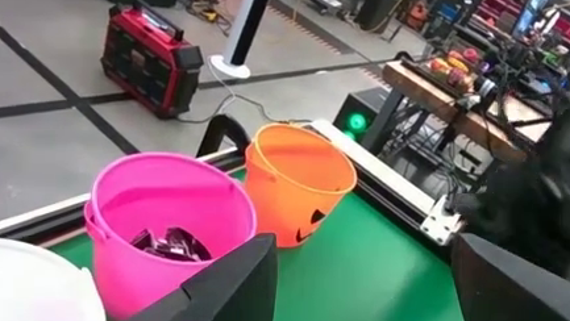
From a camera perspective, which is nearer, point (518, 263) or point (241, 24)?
point (518, 263)

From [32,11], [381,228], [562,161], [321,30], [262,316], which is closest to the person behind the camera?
[262,316]

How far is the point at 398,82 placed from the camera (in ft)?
5.582

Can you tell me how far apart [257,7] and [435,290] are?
2693 mm

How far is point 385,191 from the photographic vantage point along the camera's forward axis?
2.590 ft

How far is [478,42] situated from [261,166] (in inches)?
105.50

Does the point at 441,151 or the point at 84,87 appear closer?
the point at 84,87

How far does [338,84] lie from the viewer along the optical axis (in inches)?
150.55

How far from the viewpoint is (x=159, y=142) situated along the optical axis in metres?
2.130

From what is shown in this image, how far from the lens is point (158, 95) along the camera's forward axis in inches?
87.44

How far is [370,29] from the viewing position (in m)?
5.599

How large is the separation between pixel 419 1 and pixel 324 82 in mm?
2183

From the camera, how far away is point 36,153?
1761 mm

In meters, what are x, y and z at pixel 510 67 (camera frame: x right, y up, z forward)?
(0.868, 0.359, 1.573)

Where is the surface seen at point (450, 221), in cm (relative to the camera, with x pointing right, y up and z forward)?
(31.2, -11.5, 76.9)

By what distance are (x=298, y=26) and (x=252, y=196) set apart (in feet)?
14.811

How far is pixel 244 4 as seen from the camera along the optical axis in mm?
3000

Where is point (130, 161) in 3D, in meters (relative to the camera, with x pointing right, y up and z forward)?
(-0.145, -0.001, 0.425)

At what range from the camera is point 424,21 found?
5.078 metres

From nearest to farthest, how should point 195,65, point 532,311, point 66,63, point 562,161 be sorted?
point 532,311 → point 562,161 → point 195,65 → point 66,63

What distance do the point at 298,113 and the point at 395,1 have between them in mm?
3116

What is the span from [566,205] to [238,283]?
13.14 inches
